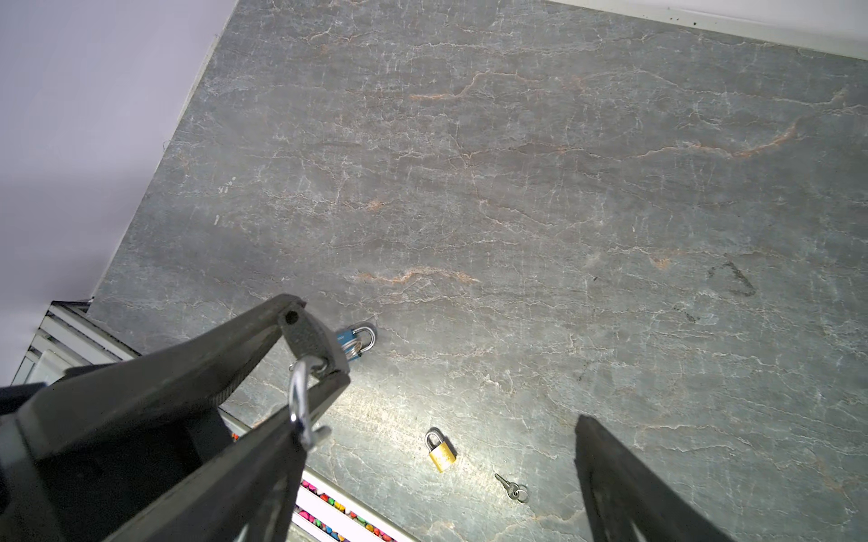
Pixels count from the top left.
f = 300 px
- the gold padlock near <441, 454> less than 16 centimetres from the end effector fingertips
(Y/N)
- N.
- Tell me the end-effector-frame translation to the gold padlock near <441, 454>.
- 0.5 centimetres to the right, 27.5 centimetres down, 16.9 centimetres forward.
